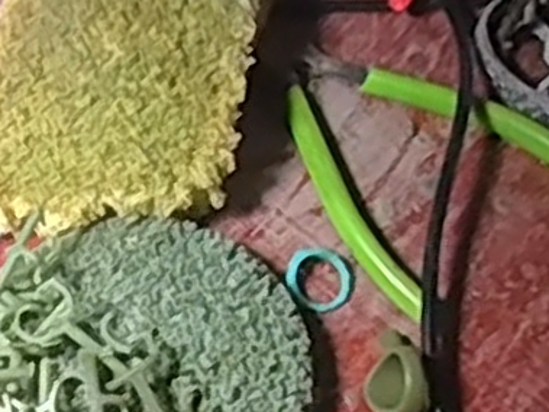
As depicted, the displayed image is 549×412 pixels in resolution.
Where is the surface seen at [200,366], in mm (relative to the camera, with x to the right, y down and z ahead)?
(-23, 49, 311)

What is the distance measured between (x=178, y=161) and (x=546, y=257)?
13.5 centimetres

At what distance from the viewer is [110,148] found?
0.337m

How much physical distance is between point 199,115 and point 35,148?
5.6 centimetres

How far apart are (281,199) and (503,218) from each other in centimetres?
7.8

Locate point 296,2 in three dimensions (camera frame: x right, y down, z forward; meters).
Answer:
(0.007, -0.083, 0.426)

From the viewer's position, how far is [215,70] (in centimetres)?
34.9

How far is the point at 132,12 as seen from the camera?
0.356m

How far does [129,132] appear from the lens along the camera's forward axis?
1.112 ft

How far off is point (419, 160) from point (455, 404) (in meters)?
0.099

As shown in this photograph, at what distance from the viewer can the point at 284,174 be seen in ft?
1.264

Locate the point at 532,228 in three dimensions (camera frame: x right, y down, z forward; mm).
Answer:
(89, 8, 386)

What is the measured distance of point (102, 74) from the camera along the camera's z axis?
0.344m

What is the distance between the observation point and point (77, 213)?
0.332 meters

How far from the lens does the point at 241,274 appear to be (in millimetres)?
333

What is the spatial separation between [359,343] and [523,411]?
54 millimetres

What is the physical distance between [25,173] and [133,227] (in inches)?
1.61

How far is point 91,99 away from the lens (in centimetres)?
34.2
